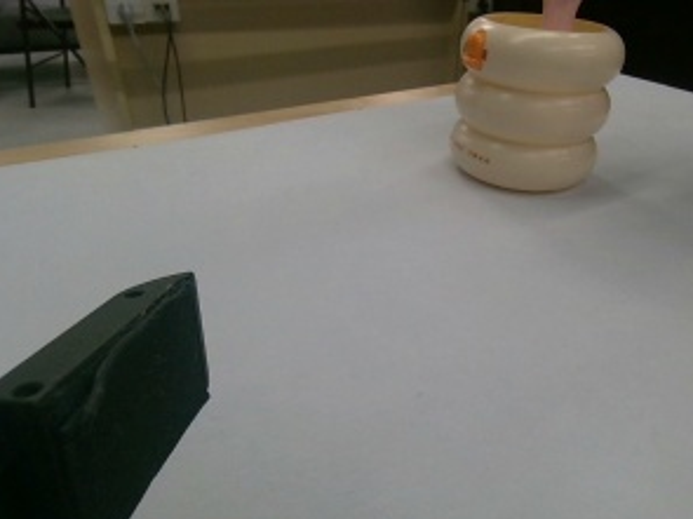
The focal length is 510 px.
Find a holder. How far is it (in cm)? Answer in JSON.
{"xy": [539, 106], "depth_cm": 30.8}
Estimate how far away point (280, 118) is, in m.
0.492
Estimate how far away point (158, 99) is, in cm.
140.1
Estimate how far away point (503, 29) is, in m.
0.300
